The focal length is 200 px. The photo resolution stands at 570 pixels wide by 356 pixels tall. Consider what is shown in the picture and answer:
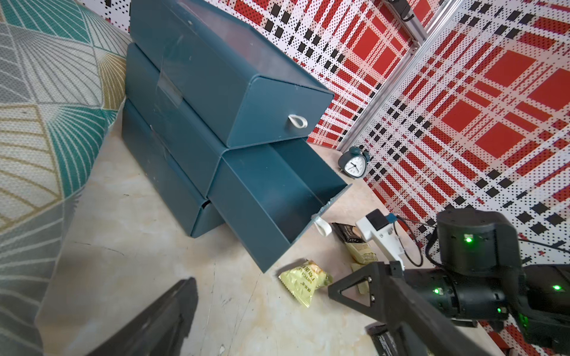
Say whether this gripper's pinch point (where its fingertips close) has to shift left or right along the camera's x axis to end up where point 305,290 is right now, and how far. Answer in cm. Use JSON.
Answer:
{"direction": "right", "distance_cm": 2.5}

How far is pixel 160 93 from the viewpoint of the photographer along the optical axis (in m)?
0.234

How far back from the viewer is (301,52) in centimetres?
58.0

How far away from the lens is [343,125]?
0.852 meters

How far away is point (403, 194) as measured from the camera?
72.7cm

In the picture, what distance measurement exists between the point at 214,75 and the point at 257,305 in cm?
26.0

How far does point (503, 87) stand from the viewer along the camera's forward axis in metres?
0.549

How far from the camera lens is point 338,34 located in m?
0.581

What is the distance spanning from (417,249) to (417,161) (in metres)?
0.277

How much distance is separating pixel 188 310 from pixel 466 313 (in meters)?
0.304

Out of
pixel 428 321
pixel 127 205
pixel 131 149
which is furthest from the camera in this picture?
pixel 131 149

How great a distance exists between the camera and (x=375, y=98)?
0.804m

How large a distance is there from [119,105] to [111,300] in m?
0.215

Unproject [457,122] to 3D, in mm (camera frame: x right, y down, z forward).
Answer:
(527, -154, 621)

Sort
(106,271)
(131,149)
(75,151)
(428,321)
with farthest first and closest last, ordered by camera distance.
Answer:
(131,149)
(106,271)
(75,151)
(428,321)

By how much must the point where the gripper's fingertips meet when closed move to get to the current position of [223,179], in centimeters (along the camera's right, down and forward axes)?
(-6.9, -4.7, 11.6)

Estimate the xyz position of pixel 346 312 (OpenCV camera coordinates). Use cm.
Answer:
(9.6, 20.9, 32.7)

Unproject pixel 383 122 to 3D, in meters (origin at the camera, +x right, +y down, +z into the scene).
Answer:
(0.382, -0.198, 0.801)

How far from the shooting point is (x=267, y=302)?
0.897ft

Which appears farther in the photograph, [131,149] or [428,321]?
[131,149]

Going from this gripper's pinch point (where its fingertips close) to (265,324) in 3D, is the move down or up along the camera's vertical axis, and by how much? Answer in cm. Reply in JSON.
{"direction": "down", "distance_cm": 12.6}

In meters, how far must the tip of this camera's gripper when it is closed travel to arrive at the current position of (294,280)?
0.223

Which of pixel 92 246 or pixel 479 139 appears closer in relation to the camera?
pixel 92 246

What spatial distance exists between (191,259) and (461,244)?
1.071 ft

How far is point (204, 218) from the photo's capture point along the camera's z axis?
0.254 m

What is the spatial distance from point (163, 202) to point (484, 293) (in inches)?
16.64

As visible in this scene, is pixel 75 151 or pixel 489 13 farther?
pixel 489 13
